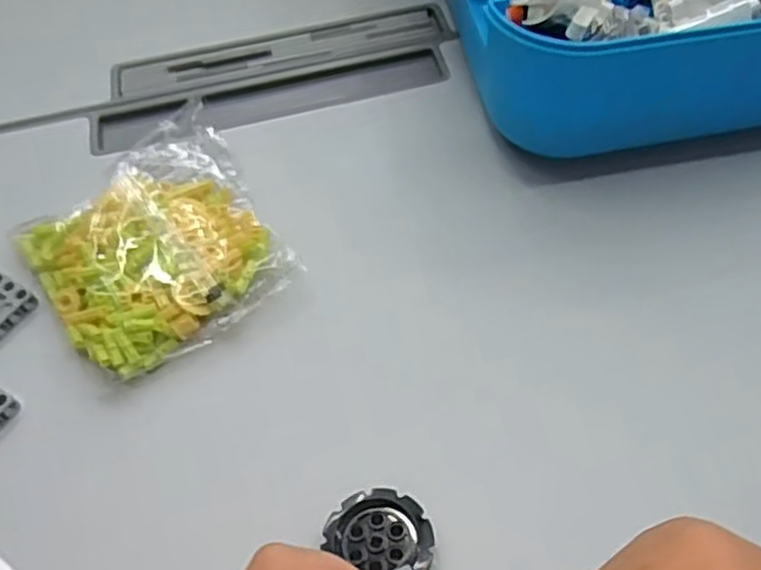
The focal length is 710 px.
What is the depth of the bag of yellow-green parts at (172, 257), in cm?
39.6
